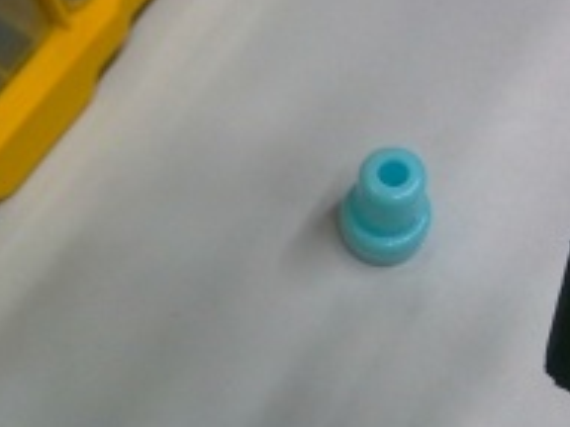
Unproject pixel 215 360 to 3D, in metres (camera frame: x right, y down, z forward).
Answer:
(-0.022, 0.045, 0.197)

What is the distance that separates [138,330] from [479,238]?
11.0 centimetres

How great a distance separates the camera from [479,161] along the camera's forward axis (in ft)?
0.720

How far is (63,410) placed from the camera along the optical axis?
0.631 feet

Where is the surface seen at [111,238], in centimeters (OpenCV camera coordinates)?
(-6.0, 0.9, 21.5)

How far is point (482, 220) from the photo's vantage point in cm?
21.1

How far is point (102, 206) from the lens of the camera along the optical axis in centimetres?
22.0

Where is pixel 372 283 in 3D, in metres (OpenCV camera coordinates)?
(0.026, 0.022, 0.205)

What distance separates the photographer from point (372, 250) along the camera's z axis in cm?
19.8

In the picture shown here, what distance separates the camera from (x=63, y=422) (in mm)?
191

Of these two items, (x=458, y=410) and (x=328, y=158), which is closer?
(x=458, y=410)

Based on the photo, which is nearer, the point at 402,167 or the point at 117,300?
the point at 402,167

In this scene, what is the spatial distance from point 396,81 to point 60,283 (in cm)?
13.5

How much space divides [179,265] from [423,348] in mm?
79

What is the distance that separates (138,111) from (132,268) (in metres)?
0.062

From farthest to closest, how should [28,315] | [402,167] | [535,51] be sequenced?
[535,51]
[28,315]
[402,167]

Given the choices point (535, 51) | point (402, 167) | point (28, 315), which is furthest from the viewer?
point (535, 51)

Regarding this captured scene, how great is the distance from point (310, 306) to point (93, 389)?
7.2 centimetres

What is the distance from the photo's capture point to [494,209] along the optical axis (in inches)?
8.37

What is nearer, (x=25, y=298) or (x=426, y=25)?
(x=25, y=298)

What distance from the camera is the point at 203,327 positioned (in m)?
0.201

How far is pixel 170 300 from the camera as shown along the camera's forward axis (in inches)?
8.07

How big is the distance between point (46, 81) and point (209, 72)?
0.197 feet
